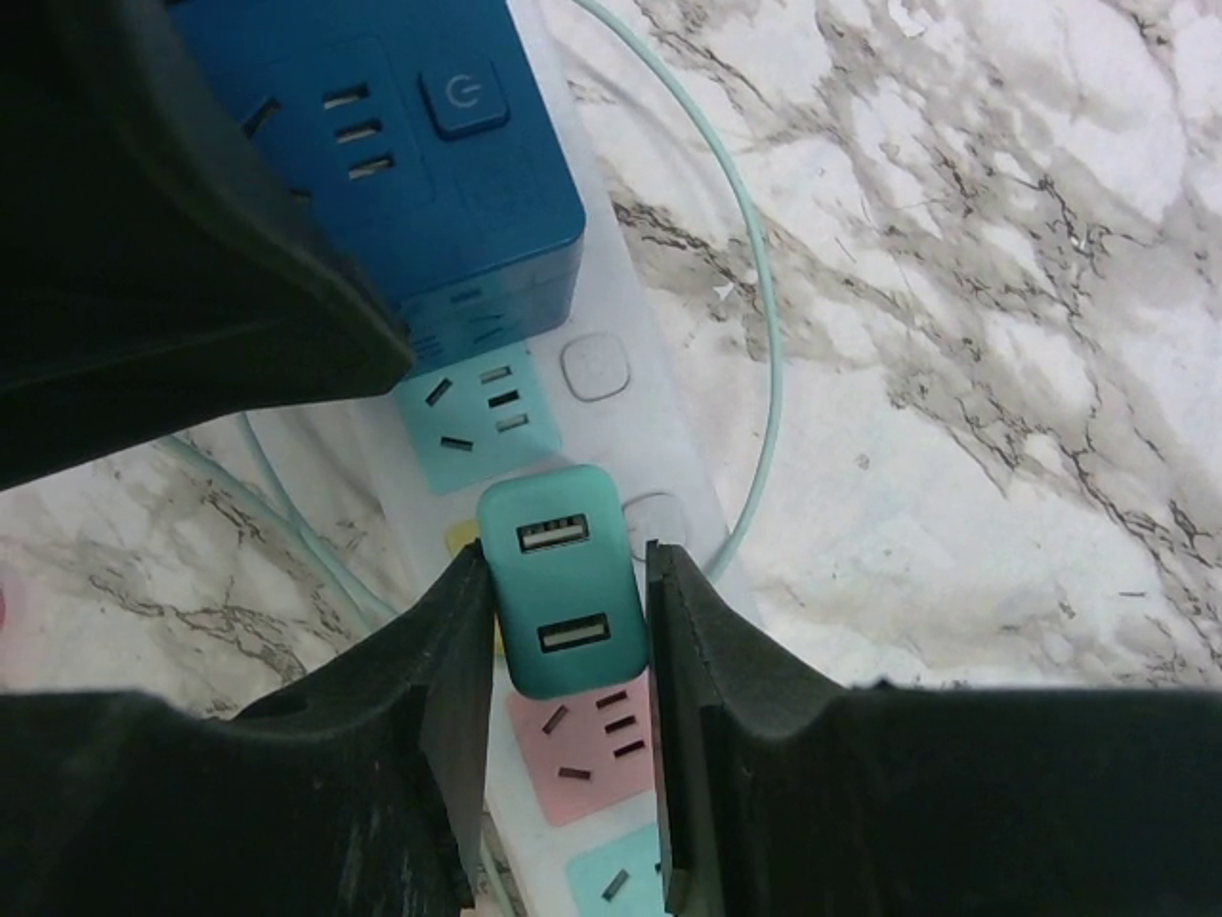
**Question:** Which is it in the photo: is the socket near 478,415 up or down from the pink outlet near 587,744?
1) up
2) down
**Answer:** 1

**Question:** To reach the pink outlet near 587,744 in this image, which way should the teal plug near 554,533 go vertically?
1) down
2) up
**Answer:** 1

**Question:** Is the width of the teal plug near 554,533 too great for fingers that open to 0.05 m?
1) No
2) Yes
**Answer:** 1

**Question:** Would getting the pink outlet near 587,744 to the teal plug near 554,533 involve moving it closer to the camera or farther from the camera?
1) closer
2) farther
**Answer:** 1

